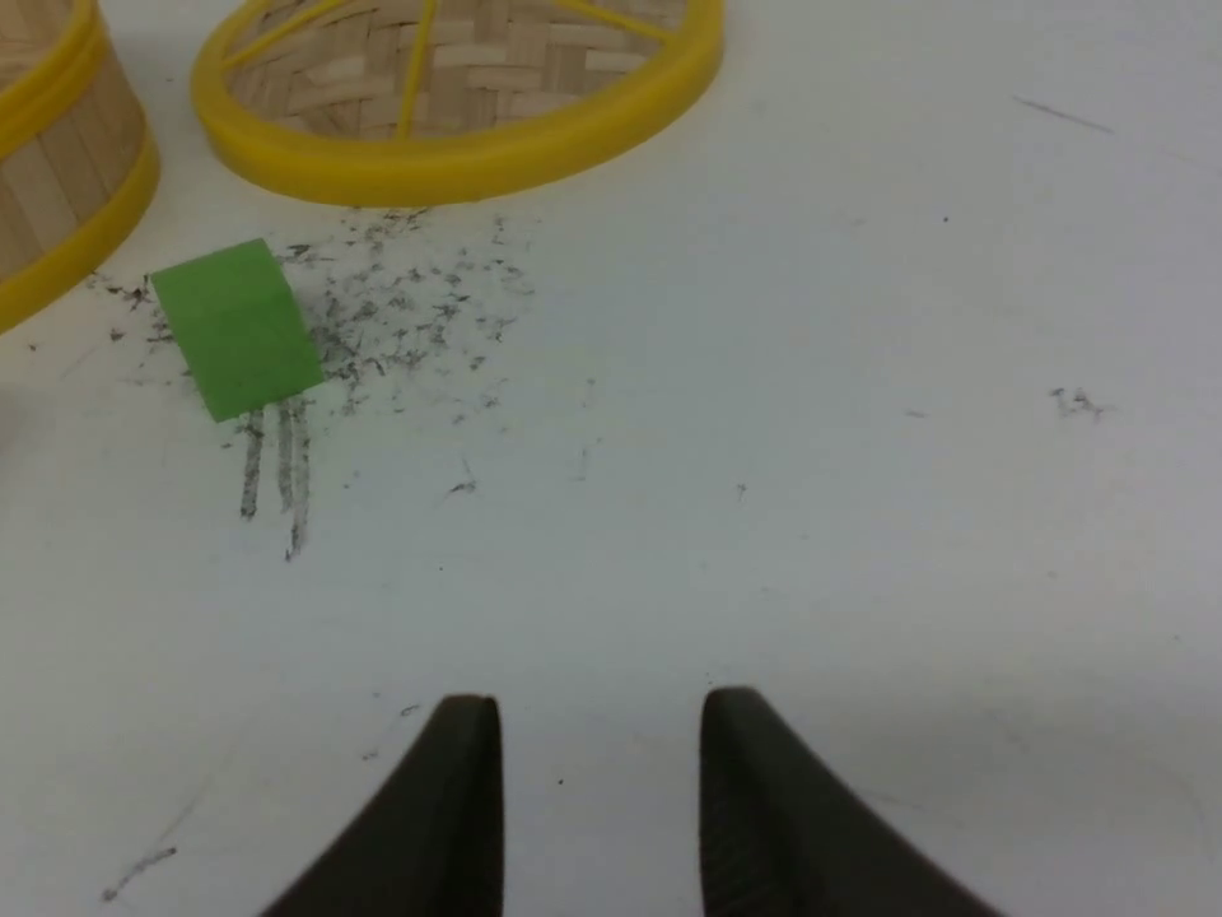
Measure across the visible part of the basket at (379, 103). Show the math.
Real span ≈ 19.5 cm
Edges: (195, 103), (693, 103)
Span in the image = 693 − 195 = 498 px
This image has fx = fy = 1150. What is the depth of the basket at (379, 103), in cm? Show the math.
Distance from the camera = focal length × real span ÷ span in the image = 1150 × 19.5 ÷ 498 = 45.0 cm
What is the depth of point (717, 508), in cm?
28.9
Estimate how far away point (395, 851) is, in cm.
8.5
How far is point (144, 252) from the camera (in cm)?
41.5
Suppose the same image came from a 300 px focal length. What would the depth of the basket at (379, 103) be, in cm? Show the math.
Distance from the camera = focal length × real span ÷ span in the image = 300 × 19.5 ÷ 498 = 11.7 cm
